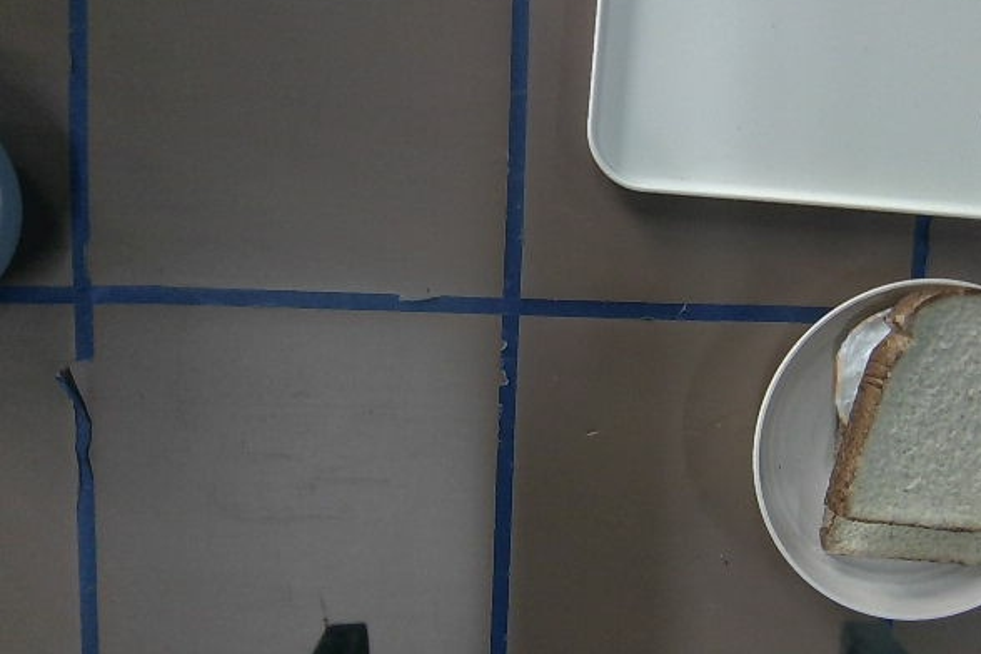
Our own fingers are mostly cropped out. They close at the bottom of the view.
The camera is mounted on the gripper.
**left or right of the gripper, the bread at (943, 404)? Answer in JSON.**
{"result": "right"}

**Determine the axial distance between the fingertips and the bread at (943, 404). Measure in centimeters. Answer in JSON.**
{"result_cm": 26.6}

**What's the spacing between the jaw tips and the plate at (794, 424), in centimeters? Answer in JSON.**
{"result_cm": 33.2}

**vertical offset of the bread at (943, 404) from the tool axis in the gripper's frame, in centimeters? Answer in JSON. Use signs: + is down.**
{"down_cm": -0.6}

